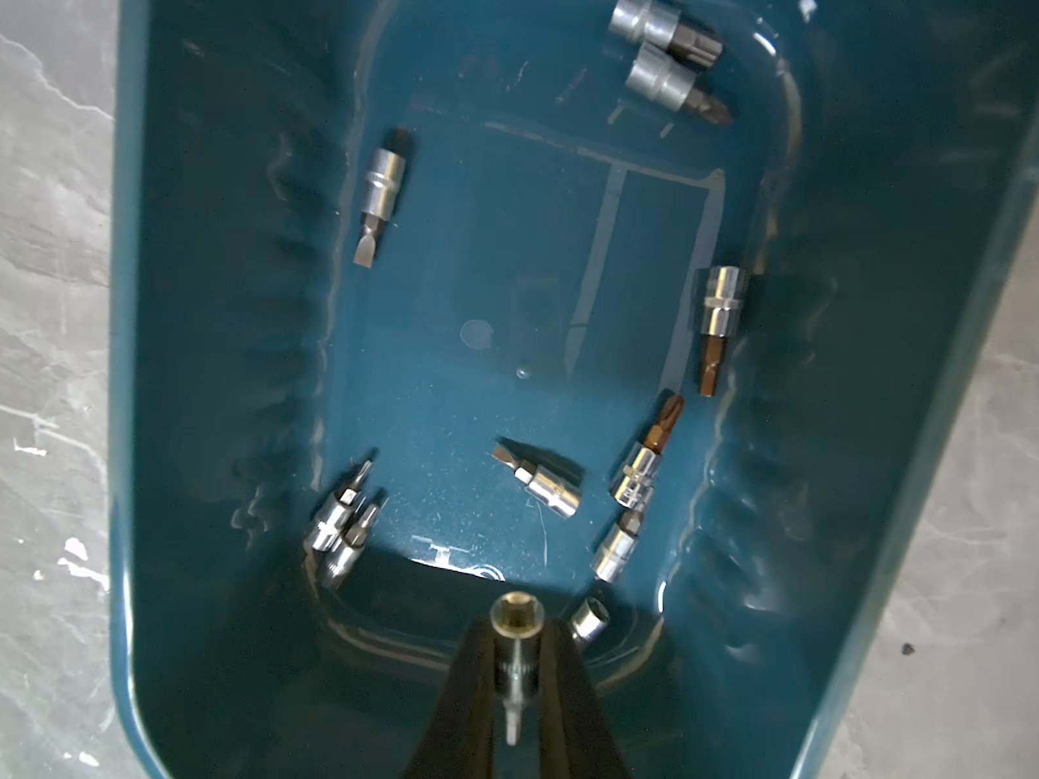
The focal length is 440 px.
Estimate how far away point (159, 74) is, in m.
0.082
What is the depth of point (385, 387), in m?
0.153
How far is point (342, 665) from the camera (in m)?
0.159
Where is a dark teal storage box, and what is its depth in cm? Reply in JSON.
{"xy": [285, 358], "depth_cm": 13.9}
